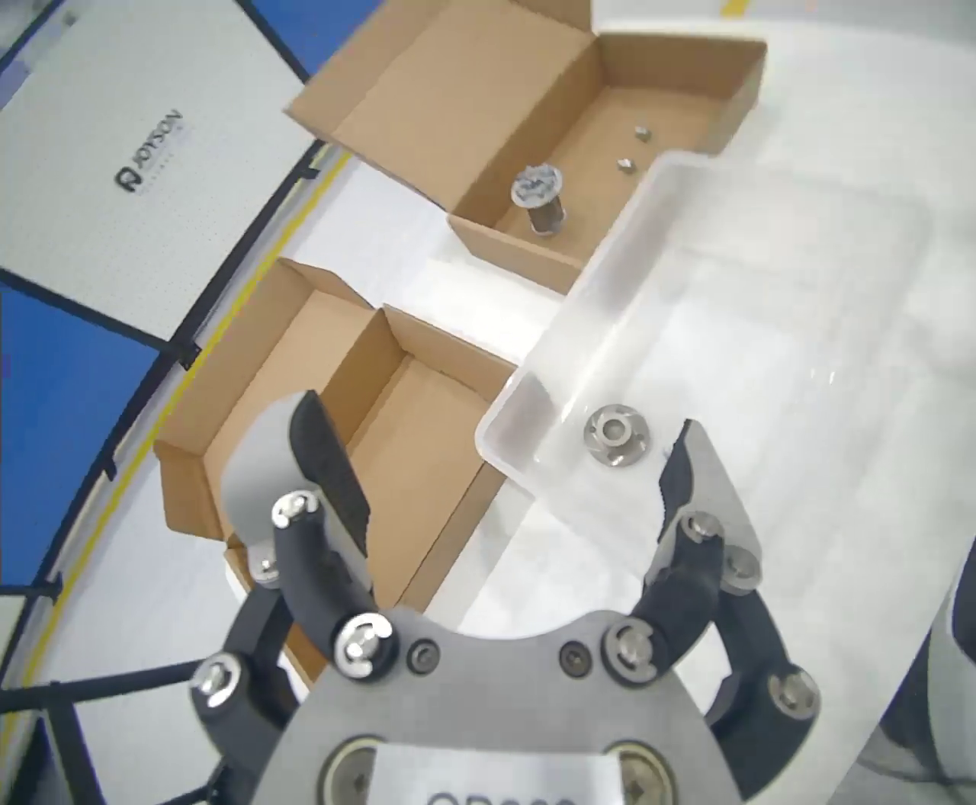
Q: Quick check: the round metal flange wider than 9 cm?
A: no
